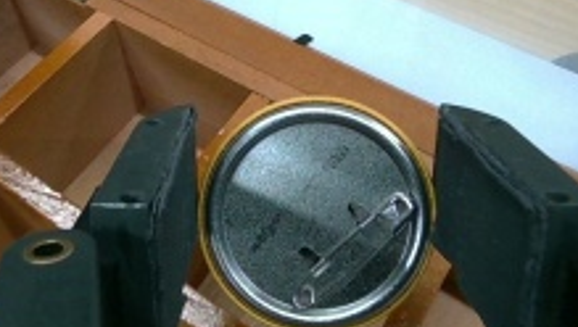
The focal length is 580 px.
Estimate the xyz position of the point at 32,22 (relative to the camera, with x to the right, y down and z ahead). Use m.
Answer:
(-0.104, -0.057, 0.225)

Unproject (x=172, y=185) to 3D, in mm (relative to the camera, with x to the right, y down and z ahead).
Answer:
(-16, 3, 78)

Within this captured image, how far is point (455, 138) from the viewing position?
91mm

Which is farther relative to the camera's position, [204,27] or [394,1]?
[394,1]

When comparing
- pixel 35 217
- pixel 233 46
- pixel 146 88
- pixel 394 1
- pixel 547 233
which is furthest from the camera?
pixel 394 1

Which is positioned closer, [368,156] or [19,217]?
[368,156]

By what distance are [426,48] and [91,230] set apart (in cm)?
19.3

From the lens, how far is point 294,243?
95 millimetres

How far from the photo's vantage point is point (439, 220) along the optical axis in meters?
0.10

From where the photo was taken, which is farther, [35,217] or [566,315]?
[35,217]

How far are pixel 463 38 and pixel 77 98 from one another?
156 mm

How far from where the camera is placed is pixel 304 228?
9.6cm

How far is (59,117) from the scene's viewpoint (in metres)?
0.19

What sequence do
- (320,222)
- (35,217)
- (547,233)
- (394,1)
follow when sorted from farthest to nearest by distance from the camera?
(394,1) > (35,217) > (320,222) > (547,233)

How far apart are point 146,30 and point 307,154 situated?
10.7 centimetres

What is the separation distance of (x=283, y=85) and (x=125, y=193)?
103mm

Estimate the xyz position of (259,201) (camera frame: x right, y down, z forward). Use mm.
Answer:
(-5, 6, 96)

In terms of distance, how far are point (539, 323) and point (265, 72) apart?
0.12 meters

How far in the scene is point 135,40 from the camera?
187 millimetres

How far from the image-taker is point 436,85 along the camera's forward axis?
0.23 metres

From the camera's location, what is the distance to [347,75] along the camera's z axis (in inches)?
6.91

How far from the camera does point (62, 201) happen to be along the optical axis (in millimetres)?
150

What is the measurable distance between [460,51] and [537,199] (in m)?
0.18
